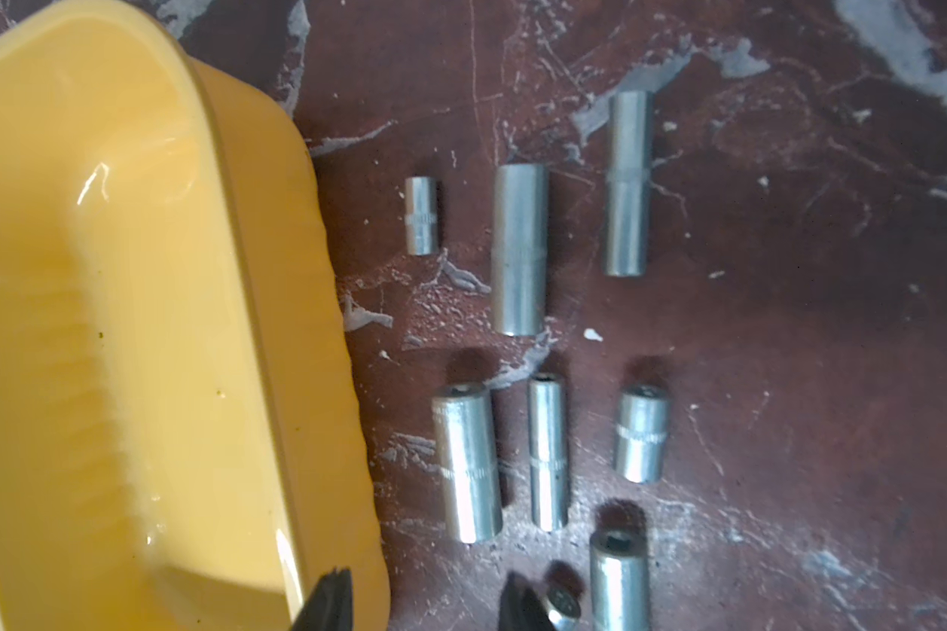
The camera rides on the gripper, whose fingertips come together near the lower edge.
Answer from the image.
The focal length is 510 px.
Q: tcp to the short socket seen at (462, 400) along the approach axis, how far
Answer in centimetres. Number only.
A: 7.2
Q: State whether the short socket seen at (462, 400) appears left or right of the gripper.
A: right
